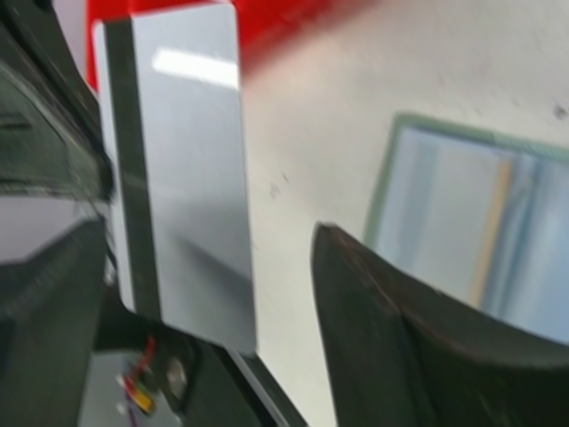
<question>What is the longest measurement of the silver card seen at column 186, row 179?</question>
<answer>85 millimetres.</answer>
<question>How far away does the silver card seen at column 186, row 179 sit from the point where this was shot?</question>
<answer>148 millimetres.</answer>
